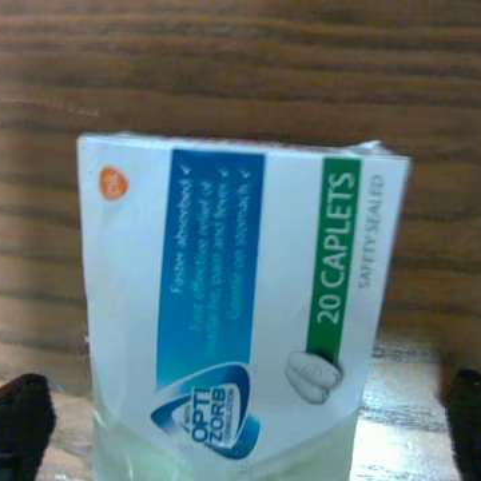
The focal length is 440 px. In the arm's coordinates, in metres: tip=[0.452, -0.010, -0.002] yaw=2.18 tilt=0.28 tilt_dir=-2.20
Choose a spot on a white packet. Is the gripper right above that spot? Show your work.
White packet: pixel (238, 229)
Going straight down, the gripper lands at: (235, 395)
Offset right in the image ≈ 0.003 m
Offset up in the image ≈ 0.041 m
Image right, in the arm's axes = (cos(yaw), sin(yaw)) = (cos(2.18), sin(2.18)) = (-0.572, 0.820)
Image up, in the arm's axes = (-sin(yaw), cos(yaw)) = (-0.820, -0.572)
Move = offset right × image right + offset up × image up = 0.003 × (-0.572, 0.820) + 0.041 × (-0.820, -0.572) = (-0.035, -0.021) m
Goal = tip + move = (0.452, -0.010) + (-0.035, -0.021) = (0.417, -0.031) m
Distance to move = √((-0.035)² + (-0.021)²) = 0.041 m
Lined up (within 0.02 m)? 0.041 ≥ 0.02, so no
